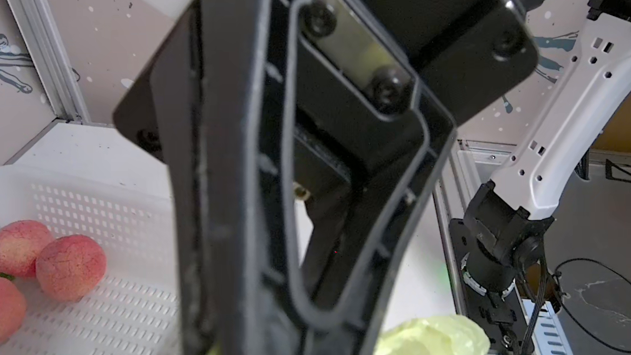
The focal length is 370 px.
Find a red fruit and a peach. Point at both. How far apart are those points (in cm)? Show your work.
Red fruit: pixel (14, 246), depth ≈ 42.3 cm
Peach: pixel (73, 263), depth ≈ 41.7 cm
Offset in the image plane ≈ 7.3 cm
Depth offset = 42.3 − 41.7 = 0.6 cm
Straight-line distance = √(offset in the image plane² + depth offset²) = √(7.3² + 0.6²) = 7.3 cm
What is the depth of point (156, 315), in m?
0.440
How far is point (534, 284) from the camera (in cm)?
50.2
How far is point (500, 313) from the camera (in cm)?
46.6
